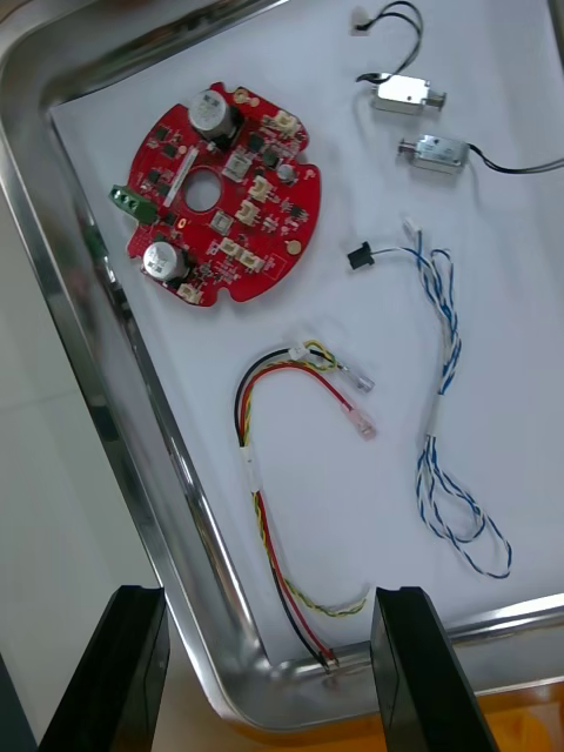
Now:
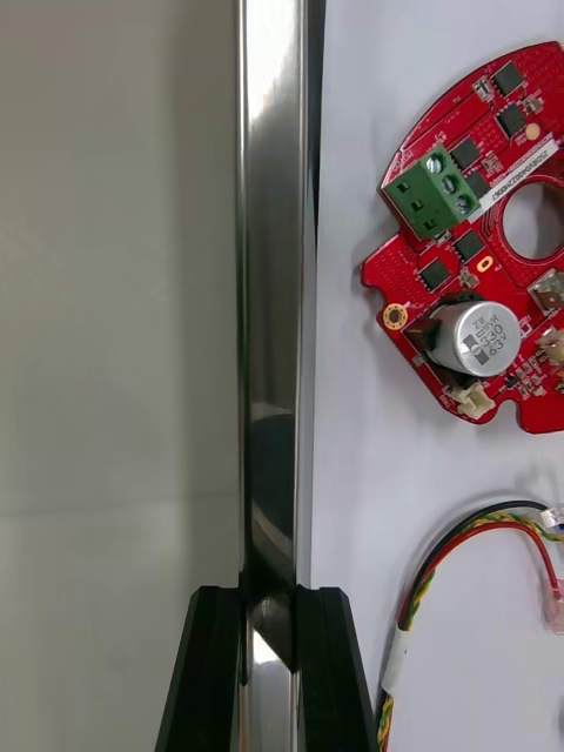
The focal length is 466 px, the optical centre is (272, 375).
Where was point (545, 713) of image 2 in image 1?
[508, 499]
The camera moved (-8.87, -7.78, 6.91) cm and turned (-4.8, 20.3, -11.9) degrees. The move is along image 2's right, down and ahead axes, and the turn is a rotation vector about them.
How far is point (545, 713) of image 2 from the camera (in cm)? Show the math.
Same point in image 1: (508, 499)
Lens distortion: small
Corrected for the turn = (508, 499) rotated by (4.8, -20.3, 11.9) degrees = (302, 473)
Shift in x = 302 - 545 = -243 px
Pixels from centre = 302 - 272 = 30 px
Depth = (focal length * move right - pixels from centre * move ahead) / shift = (466 * (-8.87) - 30 * 6.91) / (-243) = (-4133.42 - 207.3) / (-243) = -4340.72 / (-243) = 17.9 cm
